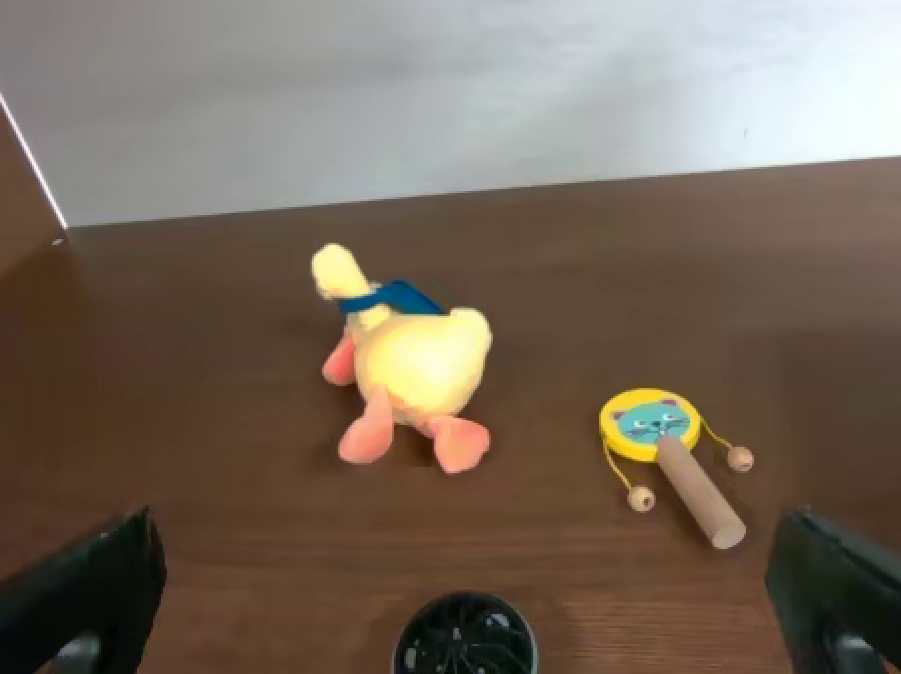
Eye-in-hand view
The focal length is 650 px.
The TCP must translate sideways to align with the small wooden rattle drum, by 92 mm right.
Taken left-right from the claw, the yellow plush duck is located 30 mm left.
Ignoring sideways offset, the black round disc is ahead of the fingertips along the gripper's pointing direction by 89 mm.
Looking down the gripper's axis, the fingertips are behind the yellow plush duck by 222 mm.
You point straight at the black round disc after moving 1 mm right and 135 mm down.
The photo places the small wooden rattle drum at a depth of 326 mm.
